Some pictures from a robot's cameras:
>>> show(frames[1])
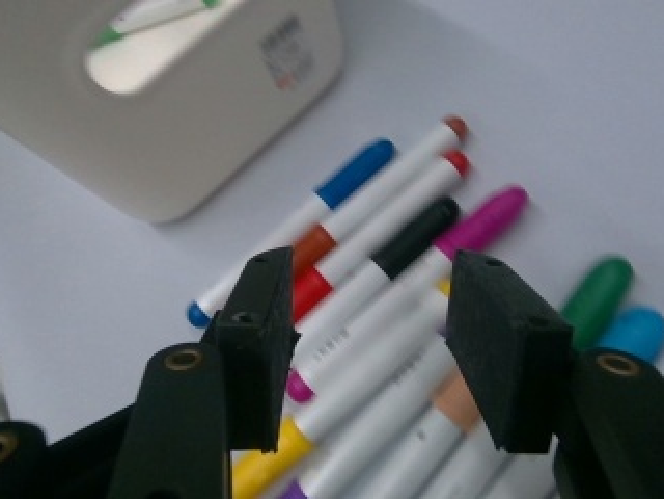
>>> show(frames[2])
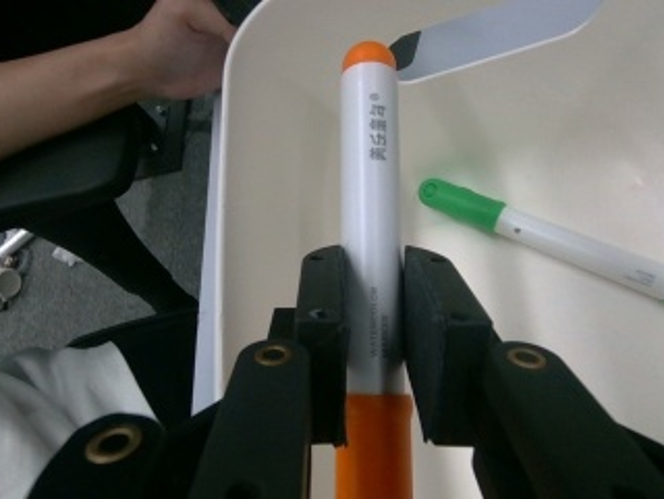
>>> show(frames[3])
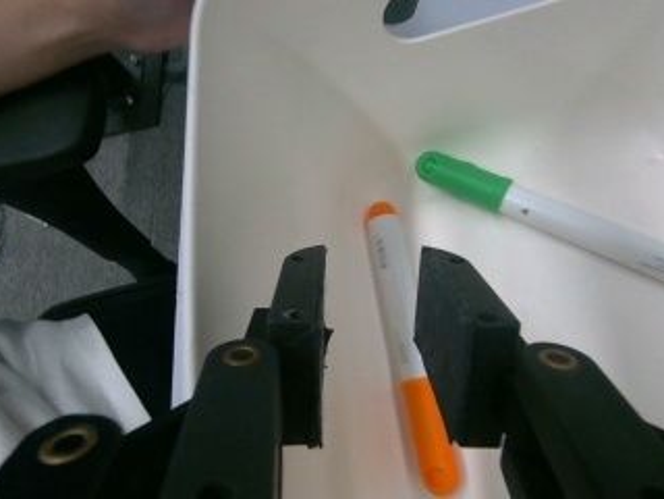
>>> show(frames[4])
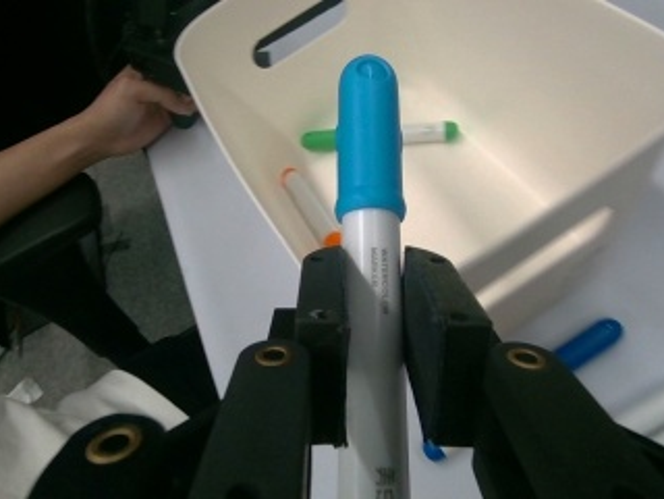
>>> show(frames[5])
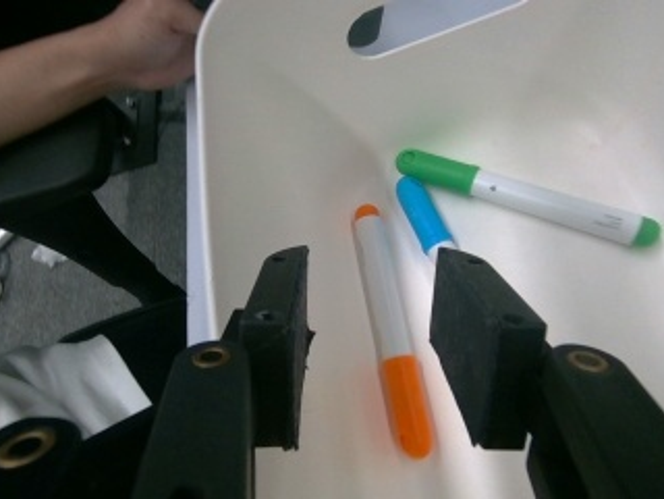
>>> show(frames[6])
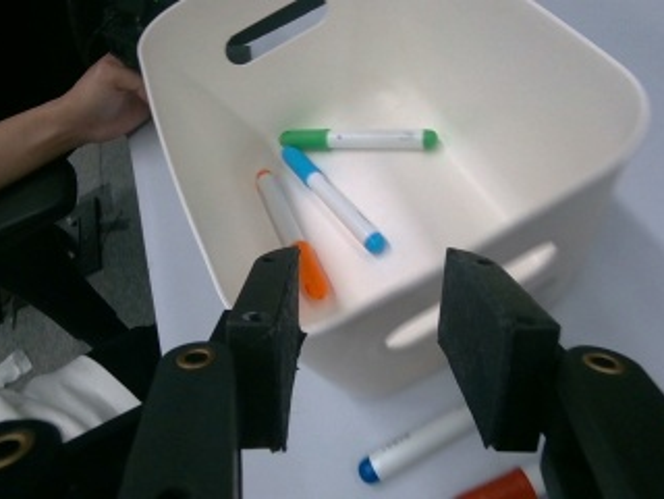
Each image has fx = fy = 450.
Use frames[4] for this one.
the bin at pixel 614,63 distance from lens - 22.0cm.
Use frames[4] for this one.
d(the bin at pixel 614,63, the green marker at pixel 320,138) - 22.9cm.
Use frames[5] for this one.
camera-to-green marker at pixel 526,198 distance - 23.5cm.
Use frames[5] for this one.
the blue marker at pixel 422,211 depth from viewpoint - 24.7cm.
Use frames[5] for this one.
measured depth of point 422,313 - 23.6cm.
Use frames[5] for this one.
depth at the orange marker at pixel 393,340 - 22.4cm.
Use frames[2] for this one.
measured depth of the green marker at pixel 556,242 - 22.3cm.
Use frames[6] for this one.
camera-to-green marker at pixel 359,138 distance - 37.0cm.
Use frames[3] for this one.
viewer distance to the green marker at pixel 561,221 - 20.7cm.
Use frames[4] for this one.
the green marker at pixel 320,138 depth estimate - 39.4cm.
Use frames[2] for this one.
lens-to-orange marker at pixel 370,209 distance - 10.3cm.
